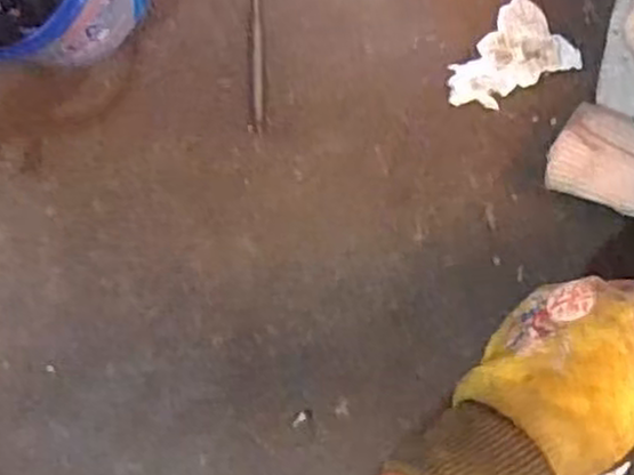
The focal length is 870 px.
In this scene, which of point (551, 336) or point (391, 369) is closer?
point (551, 336)

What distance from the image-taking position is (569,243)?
0.533 meters

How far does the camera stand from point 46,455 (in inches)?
24.28

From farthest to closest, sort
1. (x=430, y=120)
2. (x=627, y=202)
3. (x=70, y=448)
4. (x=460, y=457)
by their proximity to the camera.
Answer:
(x=70, y=448)
(x=430, y=120)
(x=627, y=202)
(x=460, y=457)

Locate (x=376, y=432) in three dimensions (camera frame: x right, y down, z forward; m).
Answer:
(0.040, 0.127, 0.564)

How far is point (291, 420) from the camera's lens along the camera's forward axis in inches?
22.68

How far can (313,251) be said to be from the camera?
1.884ft

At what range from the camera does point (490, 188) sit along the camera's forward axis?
54.6cm

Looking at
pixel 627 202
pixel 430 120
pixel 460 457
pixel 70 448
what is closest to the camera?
pixel 460 457

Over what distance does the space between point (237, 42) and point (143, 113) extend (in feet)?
0.263

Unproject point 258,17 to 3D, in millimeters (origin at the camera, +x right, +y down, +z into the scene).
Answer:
(-36, -143, 575)

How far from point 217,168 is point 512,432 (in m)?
0.298

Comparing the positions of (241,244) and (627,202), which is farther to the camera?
(241,244)

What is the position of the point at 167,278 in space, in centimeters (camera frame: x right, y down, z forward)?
(-9.8, 2.7, 59.6)

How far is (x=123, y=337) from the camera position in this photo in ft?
1.989

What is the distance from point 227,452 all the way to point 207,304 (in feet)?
0.329

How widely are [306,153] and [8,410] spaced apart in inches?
10.78

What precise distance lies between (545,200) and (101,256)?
29.9 cm

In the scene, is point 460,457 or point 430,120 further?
point 430,120

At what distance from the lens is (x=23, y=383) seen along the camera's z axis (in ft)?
2.047

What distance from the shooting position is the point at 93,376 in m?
0.612

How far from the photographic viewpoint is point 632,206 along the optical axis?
0.493 metres

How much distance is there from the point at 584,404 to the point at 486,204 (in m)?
0.212
